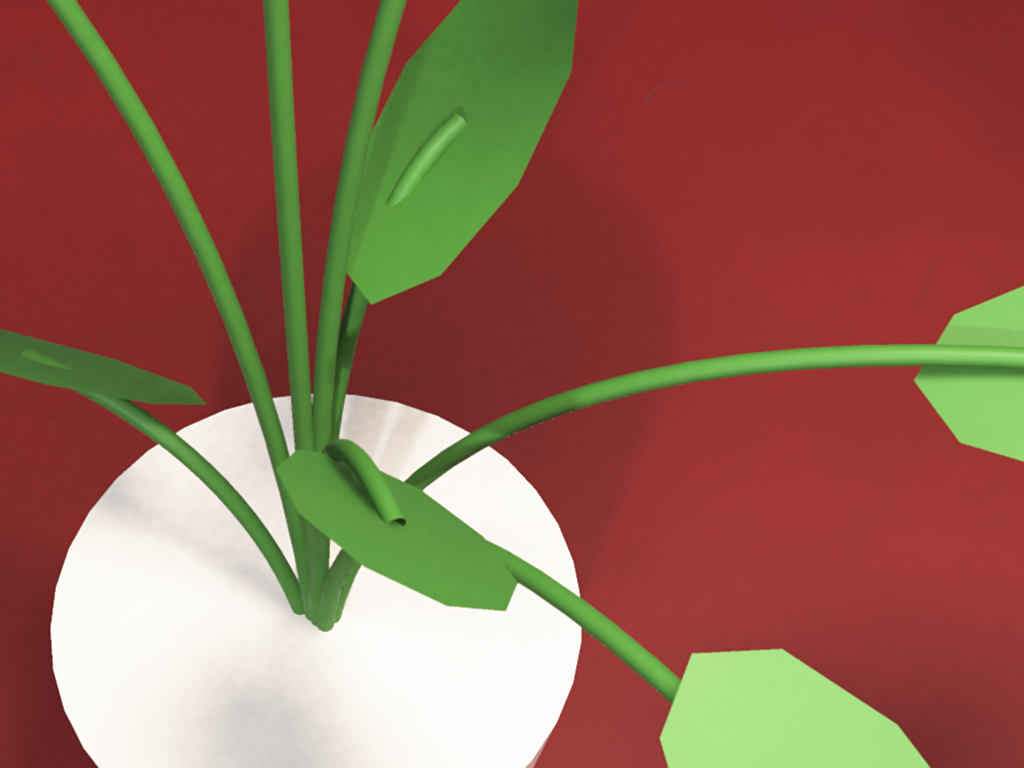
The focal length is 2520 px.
Query: what is distance of point (539, 153) to the camera
Give it in inches.
Result: Depth: 30.0 inches.
Query: distance point (883, 503) and point (539, 153)
Give it in inches.
Result: That's roughly 6.1 inches.
Query: What is the distance between the camera and point (173, 463)? Give it in inches.
Result: It's 22.7 inches away.
Query: Point (339, 582) further away than point (483, 284)? (yes/no)
Result: No
